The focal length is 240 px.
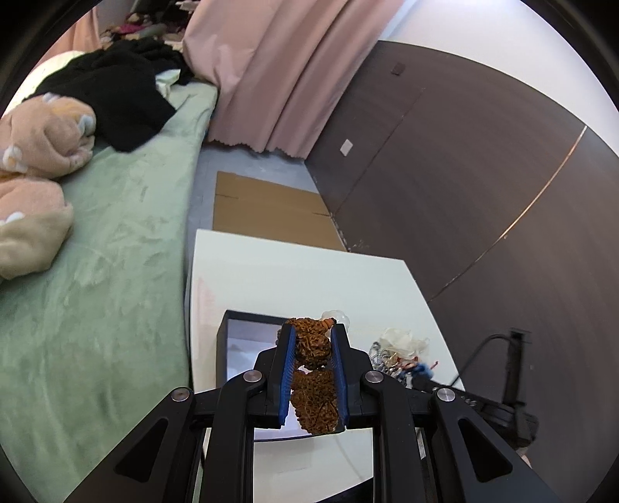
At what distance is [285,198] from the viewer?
131.6 centimetres

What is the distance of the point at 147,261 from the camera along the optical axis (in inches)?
9.61

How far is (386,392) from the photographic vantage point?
0.067m

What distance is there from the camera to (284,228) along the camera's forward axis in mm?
1142

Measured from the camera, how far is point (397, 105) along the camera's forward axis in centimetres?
95.3

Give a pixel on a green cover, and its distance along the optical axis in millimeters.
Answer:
(116,252), 224 millimeters

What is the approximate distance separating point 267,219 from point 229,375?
38.87 inches

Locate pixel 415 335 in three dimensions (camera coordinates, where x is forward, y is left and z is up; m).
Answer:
(0.385, -0.187, -0.120)

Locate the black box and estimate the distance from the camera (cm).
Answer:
(224, 348), 17.8 cm

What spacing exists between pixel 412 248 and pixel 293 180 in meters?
0.957

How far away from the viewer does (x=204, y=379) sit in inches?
7.86

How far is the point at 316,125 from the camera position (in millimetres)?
1449

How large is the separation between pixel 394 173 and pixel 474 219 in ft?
1.504

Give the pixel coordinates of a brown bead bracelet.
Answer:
[313,348]

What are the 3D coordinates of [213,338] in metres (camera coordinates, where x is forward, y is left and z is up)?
(0.233, 0.105, -0.075)

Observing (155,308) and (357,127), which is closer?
(155,308)

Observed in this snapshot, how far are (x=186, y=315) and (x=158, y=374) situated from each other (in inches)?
3.37

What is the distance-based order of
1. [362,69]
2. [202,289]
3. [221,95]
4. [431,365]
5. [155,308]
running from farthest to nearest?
[362,69]
[221,95]
[431,365]
[202,289]
[155,308]

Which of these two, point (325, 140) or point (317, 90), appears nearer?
point (317, 90)

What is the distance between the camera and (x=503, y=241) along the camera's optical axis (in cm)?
56.9
